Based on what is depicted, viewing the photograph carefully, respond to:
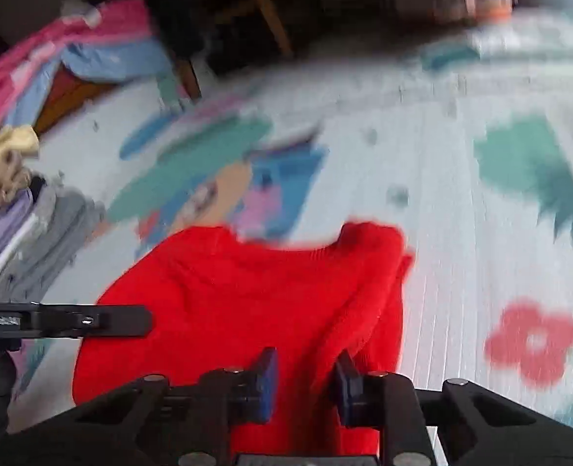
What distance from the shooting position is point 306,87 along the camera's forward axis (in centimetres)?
70.8

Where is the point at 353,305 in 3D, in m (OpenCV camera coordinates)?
(0.028, 0.030, 0.150)

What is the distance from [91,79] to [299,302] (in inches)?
38.50

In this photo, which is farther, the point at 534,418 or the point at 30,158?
the point at 30,158

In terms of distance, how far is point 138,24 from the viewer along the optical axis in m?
0.938

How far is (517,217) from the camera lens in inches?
9.33

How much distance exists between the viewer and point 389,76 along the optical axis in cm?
57.8

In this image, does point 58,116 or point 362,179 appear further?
point 58,116

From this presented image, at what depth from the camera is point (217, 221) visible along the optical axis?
1.345 ft

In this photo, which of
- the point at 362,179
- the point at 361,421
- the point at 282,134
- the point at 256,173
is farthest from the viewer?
the point at 282,134

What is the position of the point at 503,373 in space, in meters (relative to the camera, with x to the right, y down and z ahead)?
(0.116, 0.073, 0.159)

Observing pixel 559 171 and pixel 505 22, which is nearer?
pixel 559 171

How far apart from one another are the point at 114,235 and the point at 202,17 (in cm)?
83.2

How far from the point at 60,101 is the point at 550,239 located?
3.287 feet

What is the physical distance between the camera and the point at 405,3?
0.744 m

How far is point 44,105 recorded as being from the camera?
0.717 m

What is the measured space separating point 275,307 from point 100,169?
86.3 cm

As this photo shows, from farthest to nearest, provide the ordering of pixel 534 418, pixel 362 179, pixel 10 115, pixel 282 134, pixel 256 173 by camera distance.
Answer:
pixel 10 115 > pixel 282 134 > pixel 256 173 > pixel 362 179 > pixel 534 418

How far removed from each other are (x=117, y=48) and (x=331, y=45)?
608 millimetres

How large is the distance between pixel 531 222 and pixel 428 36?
0.706m

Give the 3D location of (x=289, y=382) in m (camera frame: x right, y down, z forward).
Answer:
(0.001, 0.056, 0.130)

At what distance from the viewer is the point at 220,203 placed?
0.444m

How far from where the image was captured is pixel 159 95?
1.064m
